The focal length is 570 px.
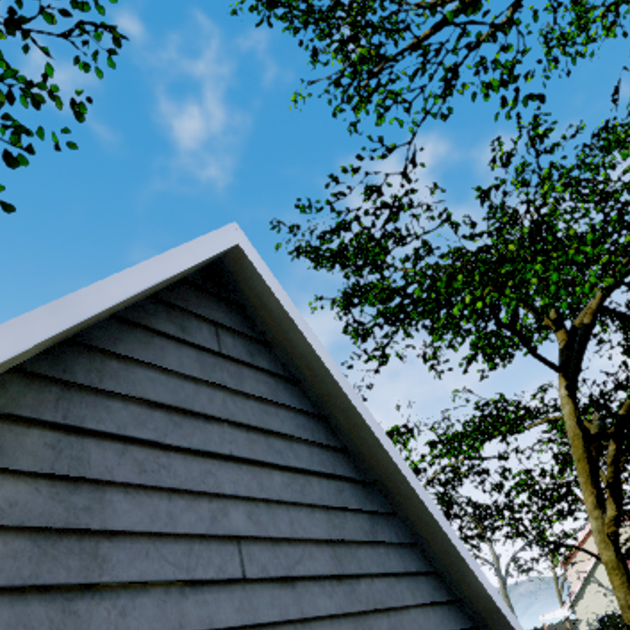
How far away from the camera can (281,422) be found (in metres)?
4.10

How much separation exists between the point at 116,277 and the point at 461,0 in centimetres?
703

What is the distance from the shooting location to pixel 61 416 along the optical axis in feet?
9.19

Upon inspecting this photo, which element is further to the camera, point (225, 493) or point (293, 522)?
point (293, 522)

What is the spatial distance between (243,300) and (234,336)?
333 mm

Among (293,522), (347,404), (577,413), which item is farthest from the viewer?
(577,413)

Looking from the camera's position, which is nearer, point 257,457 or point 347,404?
point 257,457

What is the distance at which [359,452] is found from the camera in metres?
4.58

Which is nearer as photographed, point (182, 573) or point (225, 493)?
point (182, 573)

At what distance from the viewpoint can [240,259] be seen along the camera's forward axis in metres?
4.24

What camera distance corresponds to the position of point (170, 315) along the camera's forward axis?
3754 millimetres

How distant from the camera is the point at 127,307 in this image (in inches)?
137

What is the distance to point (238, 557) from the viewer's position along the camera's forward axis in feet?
10.5

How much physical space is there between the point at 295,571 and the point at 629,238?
21.7ft

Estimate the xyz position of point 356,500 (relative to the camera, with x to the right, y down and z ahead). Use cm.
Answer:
(33, 149, 435)

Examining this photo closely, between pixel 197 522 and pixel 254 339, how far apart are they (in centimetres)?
158

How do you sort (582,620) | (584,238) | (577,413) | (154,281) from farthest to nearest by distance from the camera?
(582,620)
(577,413)
(584,238)
(154,281)

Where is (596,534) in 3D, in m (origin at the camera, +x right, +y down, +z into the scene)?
(5.87, 4.58, 11.08)

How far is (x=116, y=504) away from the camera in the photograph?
279 cm

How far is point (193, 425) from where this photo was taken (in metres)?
3.44

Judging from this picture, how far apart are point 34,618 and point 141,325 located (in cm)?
173

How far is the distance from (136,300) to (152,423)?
0.76 metres

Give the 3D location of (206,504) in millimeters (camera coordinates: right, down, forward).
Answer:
(-628, 1110, 3217)
